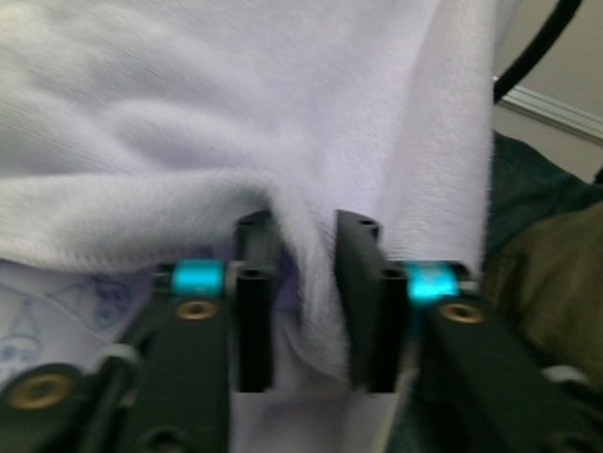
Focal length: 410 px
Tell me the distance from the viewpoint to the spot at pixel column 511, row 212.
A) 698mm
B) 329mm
B
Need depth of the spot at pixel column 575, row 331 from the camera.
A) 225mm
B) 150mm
A
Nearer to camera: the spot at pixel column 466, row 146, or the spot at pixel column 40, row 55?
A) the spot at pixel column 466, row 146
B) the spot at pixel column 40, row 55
A
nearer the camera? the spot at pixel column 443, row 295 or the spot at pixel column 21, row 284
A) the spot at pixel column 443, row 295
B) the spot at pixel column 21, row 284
A
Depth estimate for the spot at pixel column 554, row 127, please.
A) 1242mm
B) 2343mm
A
